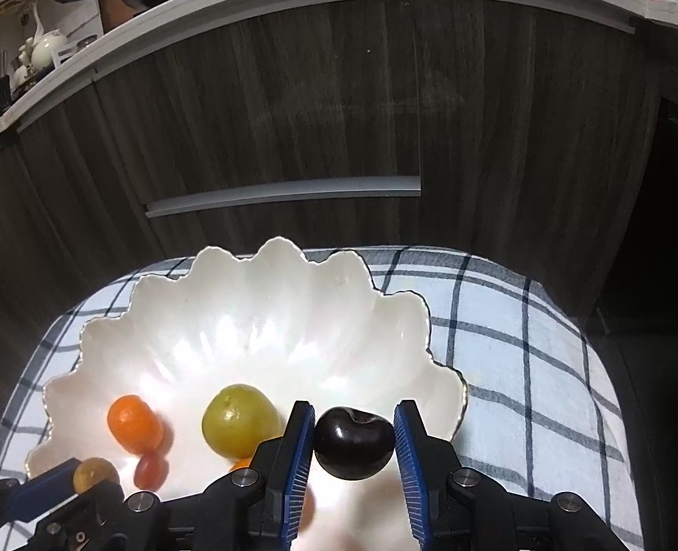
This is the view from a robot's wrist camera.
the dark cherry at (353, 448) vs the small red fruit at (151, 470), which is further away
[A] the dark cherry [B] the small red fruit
B
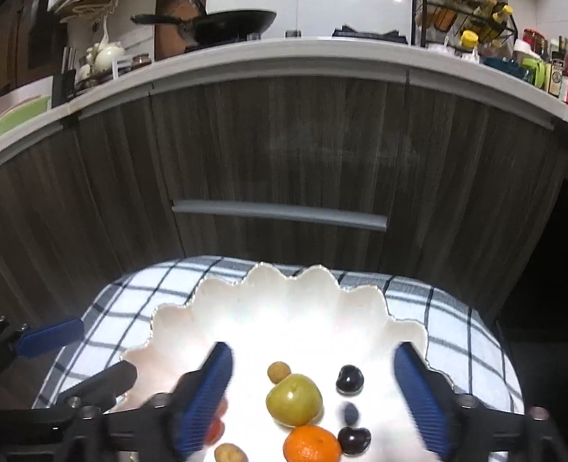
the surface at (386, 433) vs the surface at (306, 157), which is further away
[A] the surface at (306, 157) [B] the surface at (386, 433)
A
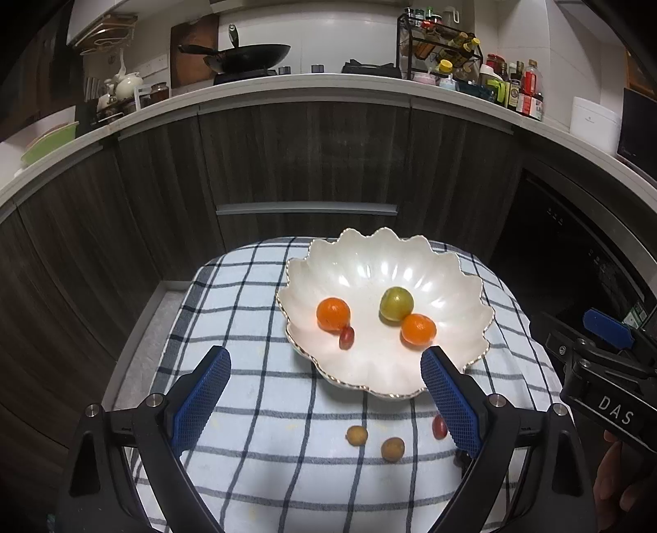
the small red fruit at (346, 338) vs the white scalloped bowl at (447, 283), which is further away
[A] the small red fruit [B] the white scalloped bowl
B
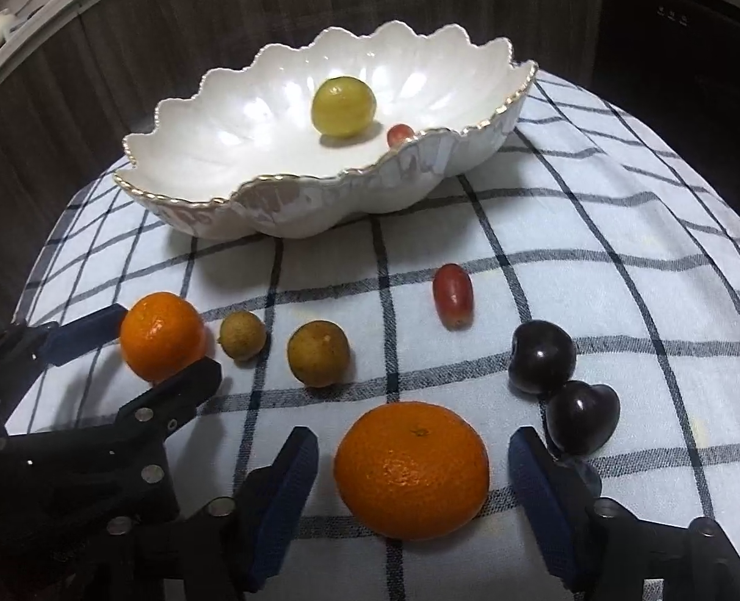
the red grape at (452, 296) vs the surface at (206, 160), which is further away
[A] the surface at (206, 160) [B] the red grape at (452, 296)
A
